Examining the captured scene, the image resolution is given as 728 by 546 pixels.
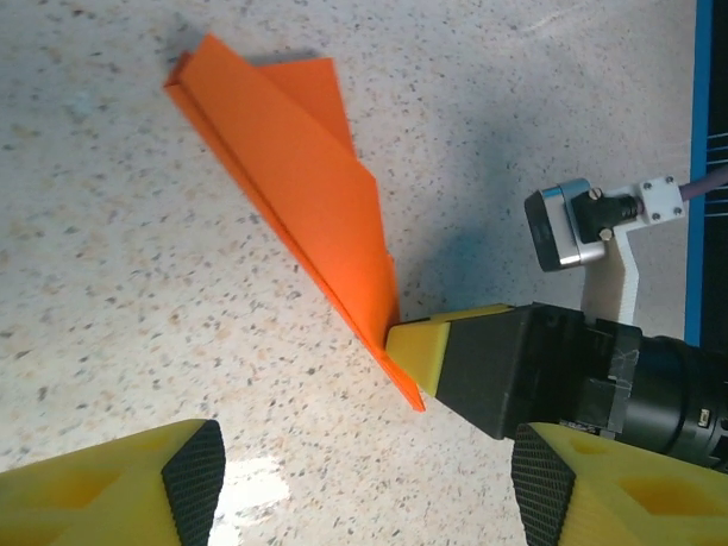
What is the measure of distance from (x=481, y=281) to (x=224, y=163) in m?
0.180

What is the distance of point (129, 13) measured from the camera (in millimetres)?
164

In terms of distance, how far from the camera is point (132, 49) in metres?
0.165

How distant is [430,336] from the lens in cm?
21.5

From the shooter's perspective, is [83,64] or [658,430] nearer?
[83,64]

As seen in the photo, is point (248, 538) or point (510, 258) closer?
point (248, 538)

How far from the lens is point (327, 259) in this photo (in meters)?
0.216

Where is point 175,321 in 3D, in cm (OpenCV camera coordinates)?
(-7.2, 1.9, 17.5)

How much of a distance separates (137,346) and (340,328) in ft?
0.303

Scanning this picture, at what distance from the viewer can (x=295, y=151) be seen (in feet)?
0.656

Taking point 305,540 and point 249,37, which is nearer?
point 249,37

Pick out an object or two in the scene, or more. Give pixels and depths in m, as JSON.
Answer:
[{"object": "paper", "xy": [302, 179], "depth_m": 0.204}]

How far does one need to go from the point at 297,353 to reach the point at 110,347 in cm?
7.8

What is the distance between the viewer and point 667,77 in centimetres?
52.0

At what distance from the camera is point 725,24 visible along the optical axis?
0.626m

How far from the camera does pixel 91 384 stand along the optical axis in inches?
6.19

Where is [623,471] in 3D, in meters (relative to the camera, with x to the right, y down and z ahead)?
(0.039, 0.030, 0.069)

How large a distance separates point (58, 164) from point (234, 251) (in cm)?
6.8
